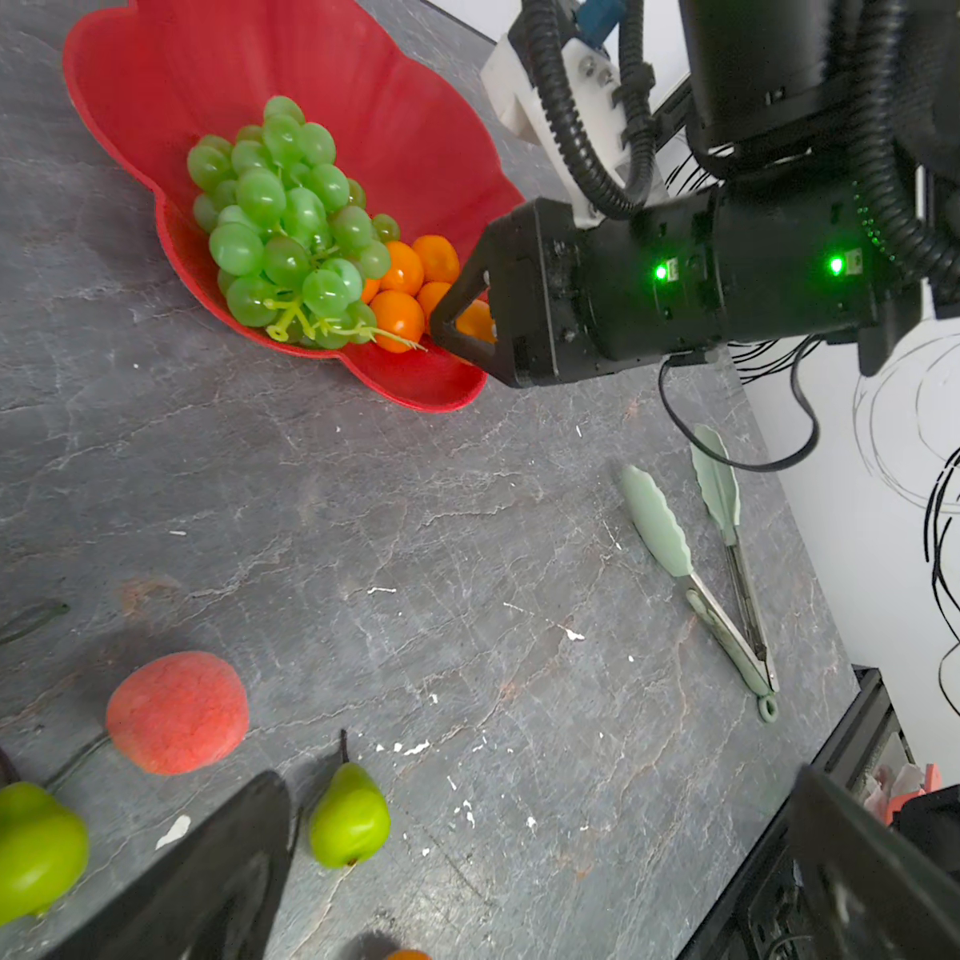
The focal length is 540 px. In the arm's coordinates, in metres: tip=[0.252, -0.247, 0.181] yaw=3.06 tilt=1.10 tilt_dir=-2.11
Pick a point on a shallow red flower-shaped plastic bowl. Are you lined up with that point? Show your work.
Shallow red flower-shaped plastic bowl: pixel (171, 68)
Going straight down, the gripper lands at: (245, 787)
Offset right in the picture ≈ -0.105 m
Offset up in the picture ≈ 0.288 m
Picture right, in the arm's axes = (cos(yaw), sin(yaw)) = (cos(3.06), sin(3.06)) = (-0.997, 0.082)
Picture up, in the arm's axes = (-sin(yaw), cos(yaw)) = (-0.082, -0.997)
Move = offset right × picture right + offset up × picture up = -0.105 × (-0.997, 0.082) + 0.288 × (-0.082, -0.997) = (0.081, -0.296) m
New position = tip + move = (0.252, -0.247) + (0.081, -0.296) = (0.333, -0.543) m
Length of the move = √(0.081² + (-0.296)²) = 0.307 m
Lined up (within 0.02 m)? 0.307 ≥ 0.02, so no
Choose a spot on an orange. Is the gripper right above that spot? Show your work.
Orange: pixel (406, 274)
Going straight down, the gripper lands at: (245, 787)
Offset right in the picture ≈ 0.024 m
Offset up in the picture ≈ 0.249 m
Picture right, in the arm's axes = (cos(yaw), sin(yaw)) = (cos(3.06), sin(3.06)) = (-0.997, 0.082)
Picture up, in the arm's axes = (-sin(yaw), cos(yaw)) = (-0.082, -0.997)
Move = offset right × picture right + offset up × picture up = 0.024 × (-0.997, 0.082) + 0.249 × (-0.082, -0.997) = (-0.044, -0.246) m
New position = tip + move = (0.252, -0.247) + (-0.044, -0.246) = (0.208, -0.493) m
Length of the move = √((-0.044)² + (-0.246)²) = 0.250 m
Lined up (within 0.02 m)? 0.250 ≥ 0.02, so no
